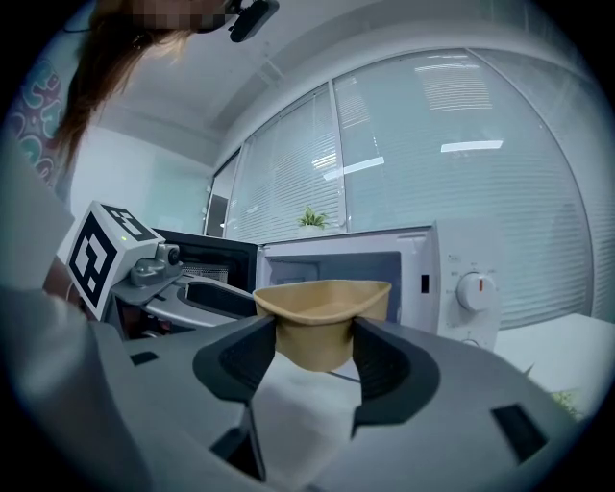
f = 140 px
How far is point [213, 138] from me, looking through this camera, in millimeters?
About 1878 mm.
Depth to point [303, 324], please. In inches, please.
Around 3.2 in.
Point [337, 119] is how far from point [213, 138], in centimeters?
Approximately 247.0 cm.
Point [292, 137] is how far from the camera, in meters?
It's roughly 0.856 m from the lens.
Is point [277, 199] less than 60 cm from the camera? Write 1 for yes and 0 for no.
0
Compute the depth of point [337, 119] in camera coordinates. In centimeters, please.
That's 64.6 cm.
